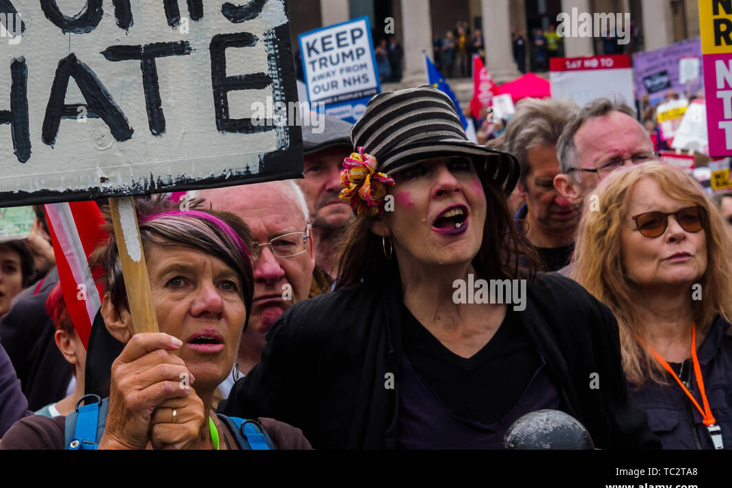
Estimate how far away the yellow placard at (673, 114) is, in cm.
1448.8
